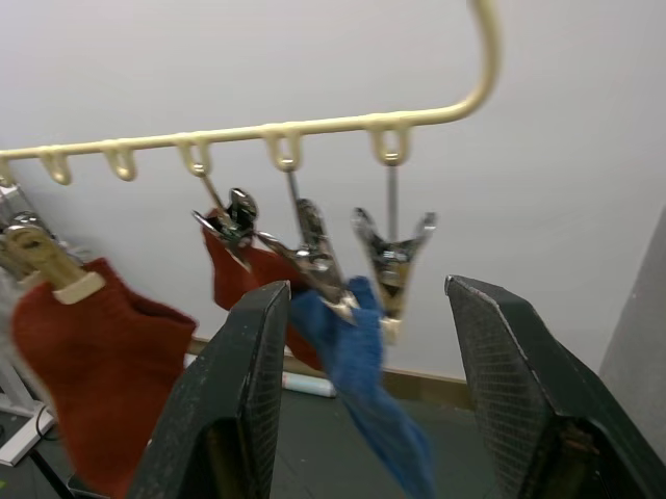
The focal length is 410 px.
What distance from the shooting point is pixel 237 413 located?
6.1cm

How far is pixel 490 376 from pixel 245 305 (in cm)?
5.2

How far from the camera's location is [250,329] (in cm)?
7.7

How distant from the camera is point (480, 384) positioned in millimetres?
88

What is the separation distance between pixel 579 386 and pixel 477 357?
28mm

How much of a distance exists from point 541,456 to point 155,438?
0.196 feet

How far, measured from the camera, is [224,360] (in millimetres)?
70

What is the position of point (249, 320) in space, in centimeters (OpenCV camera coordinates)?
(-1.6, 1.4, 7.9)

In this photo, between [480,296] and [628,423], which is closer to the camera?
[628,423]

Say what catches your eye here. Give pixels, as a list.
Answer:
- empty clip (392, 259)

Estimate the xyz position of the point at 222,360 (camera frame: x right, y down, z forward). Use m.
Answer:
(-0.019, 0.020, 0.070)

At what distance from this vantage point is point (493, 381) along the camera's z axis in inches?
3.14

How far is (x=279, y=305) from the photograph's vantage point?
0.301 feet

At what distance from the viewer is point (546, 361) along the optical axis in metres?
0.067

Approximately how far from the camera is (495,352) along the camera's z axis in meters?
0.078

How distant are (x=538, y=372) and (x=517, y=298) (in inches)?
0.72
